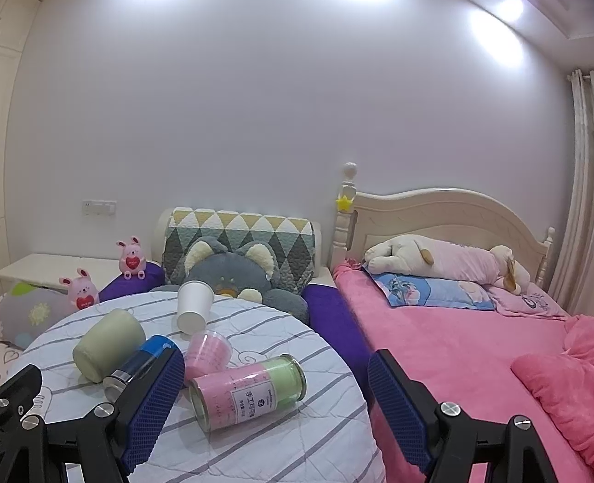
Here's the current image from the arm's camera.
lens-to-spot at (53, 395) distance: 8.8 in.
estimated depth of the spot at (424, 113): 49.1 in.
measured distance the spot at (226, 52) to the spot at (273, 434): 56.5 in.
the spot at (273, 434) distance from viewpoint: 10.6 in.
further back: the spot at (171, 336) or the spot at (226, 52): The spot at (226, 52).
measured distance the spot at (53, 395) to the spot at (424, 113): 65.0 in.
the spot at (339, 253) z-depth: 54.0 in.
